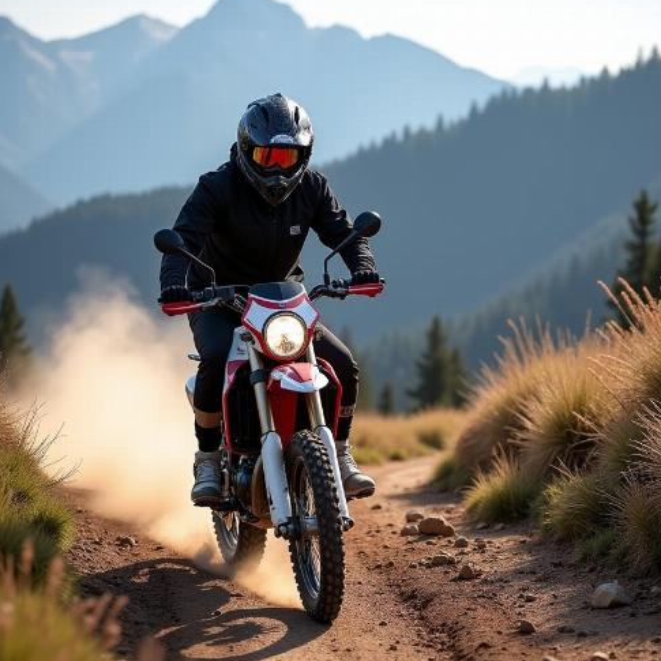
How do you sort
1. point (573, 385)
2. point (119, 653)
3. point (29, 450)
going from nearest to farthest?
point (119, 653), point (29, 450), point (573, 385)

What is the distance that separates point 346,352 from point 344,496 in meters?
1.16

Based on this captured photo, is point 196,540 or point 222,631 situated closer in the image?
point 222,631

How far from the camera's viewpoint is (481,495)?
9696 millimetres

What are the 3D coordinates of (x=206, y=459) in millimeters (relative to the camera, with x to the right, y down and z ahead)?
(-821, 857, 7274)

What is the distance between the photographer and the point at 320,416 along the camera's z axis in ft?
20.9

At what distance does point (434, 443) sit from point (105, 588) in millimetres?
17221

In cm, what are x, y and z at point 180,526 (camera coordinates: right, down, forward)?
(-127, 166, 929)

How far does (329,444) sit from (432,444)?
17.3 meters

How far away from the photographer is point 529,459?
32.2 feet

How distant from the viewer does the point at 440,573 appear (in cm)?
743

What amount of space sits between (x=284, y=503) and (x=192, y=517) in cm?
382

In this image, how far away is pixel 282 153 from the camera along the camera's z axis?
6.92m

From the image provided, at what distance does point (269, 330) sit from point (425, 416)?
66.7ft

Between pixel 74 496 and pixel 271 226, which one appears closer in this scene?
pixel 271 226

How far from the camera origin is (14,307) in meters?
70.5

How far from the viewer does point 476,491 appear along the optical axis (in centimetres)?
999

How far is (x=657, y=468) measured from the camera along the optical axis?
691 centimetres

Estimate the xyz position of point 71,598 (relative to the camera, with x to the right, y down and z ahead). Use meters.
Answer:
(-1.32, 1.36, 5.58)

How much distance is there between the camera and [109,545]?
7967 mm

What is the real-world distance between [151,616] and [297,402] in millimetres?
1475

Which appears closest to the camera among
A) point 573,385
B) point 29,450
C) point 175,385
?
point 29,450

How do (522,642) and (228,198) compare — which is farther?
(228,198)
